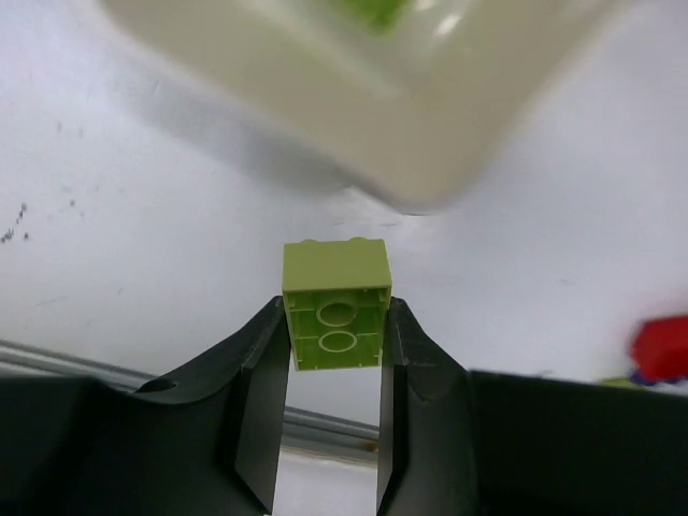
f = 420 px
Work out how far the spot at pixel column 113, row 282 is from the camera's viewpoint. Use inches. Around 7.6 inches.
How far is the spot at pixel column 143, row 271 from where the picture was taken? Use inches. I'd estimate 7.5 inches.
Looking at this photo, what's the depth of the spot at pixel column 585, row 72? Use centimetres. 15.4 centimetres.
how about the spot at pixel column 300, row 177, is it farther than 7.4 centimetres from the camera yes
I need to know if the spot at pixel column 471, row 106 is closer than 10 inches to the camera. yes
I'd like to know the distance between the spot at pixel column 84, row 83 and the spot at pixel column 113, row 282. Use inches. About 3.6 inches, straight-line.
